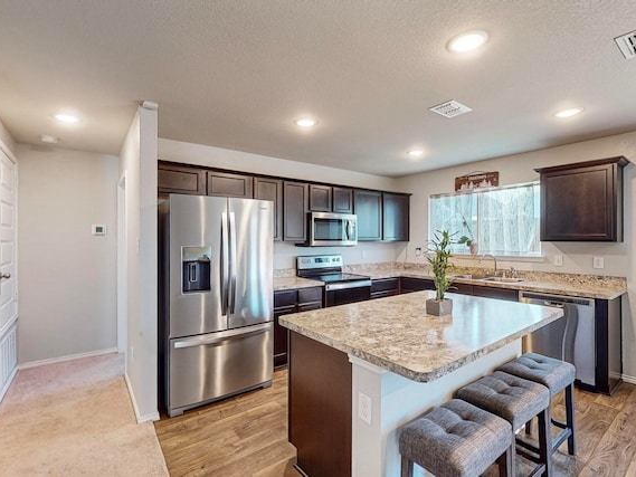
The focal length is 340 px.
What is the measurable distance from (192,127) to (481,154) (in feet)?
10.7

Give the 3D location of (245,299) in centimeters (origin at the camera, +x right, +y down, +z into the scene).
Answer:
(-64, 55, 307)

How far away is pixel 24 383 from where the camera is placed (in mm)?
3412

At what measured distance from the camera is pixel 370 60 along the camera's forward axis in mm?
1976

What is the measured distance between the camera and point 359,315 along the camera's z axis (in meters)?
2.05

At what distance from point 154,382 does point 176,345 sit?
0.30 metres

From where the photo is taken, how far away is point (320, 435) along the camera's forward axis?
72.5 inches

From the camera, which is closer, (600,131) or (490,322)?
(490,322)

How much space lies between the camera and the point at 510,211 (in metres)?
4.21

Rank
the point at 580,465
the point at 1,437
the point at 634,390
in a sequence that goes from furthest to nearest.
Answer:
1. the point at 634,390
2. the point at 1,437
3. the point at 580,465

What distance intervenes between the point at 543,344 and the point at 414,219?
8.57 feet

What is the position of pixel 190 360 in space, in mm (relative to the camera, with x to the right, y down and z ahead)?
(-1027, 987, 2816)

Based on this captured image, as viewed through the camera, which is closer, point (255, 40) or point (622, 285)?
point (255, 40)

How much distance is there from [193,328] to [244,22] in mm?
2226

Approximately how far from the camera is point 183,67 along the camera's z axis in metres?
2.10

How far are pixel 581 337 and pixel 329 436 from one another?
2612 millimetres

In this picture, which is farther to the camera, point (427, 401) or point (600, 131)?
point (600, 131)

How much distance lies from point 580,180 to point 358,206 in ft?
8.26

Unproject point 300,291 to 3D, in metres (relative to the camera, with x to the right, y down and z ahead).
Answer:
(-0.19, 0.57, 3.74)

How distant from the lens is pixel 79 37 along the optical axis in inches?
70.6

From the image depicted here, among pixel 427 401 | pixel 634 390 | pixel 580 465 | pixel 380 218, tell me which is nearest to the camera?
pixel 427 401

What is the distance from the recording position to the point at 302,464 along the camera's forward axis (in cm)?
201

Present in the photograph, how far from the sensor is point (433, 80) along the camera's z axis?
2.20 m
